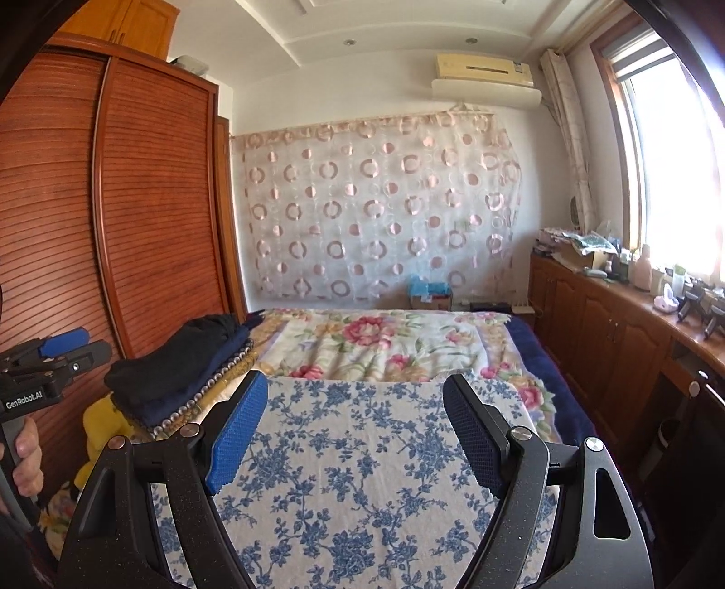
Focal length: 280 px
the surface at (187, 309) vs the bead-trimmed cloth near (213, 385), which is further away
Answer in a sentence.
Answer: The surface at (187, 309) is further away.
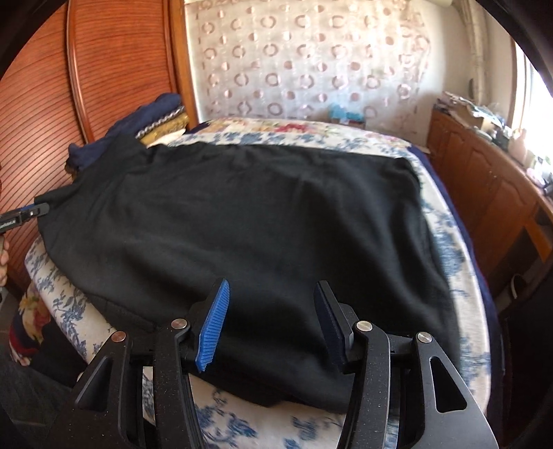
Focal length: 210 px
the patterned curtain near (304, 69) vs the black garment near (242, 221), which is further away
Answer in a sentence.
Answer: The patterned curtain is further away.
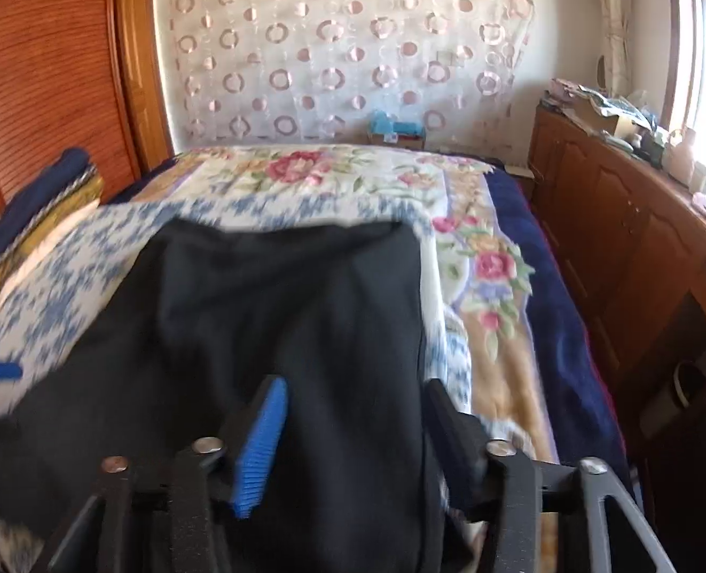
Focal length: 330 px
the patterned curtain near (351, 46) vs the wooden cabinet near (629, 244), which is further away
Answer in a sentence.
Answer: The patterned curtain is further away.
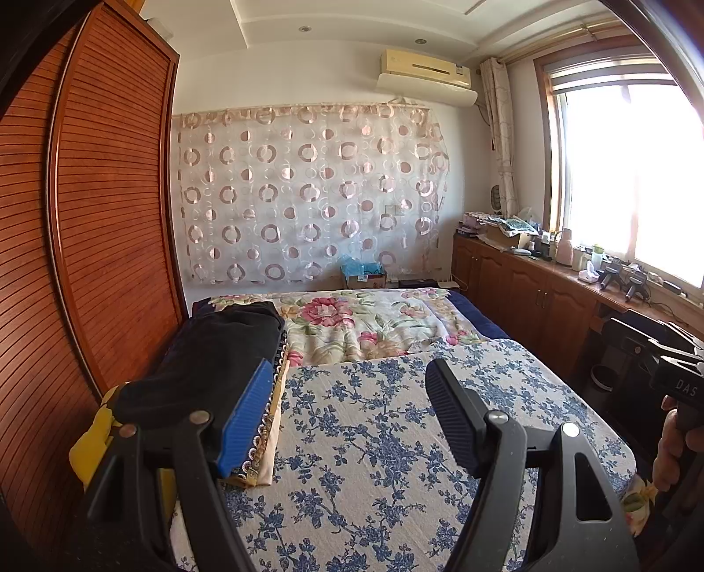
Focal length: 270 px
the surface at (464, 148) vs the surface at (305, 454), which is further away
Answer in a sentence.
Answer: The surface at (464, 148) is further away.
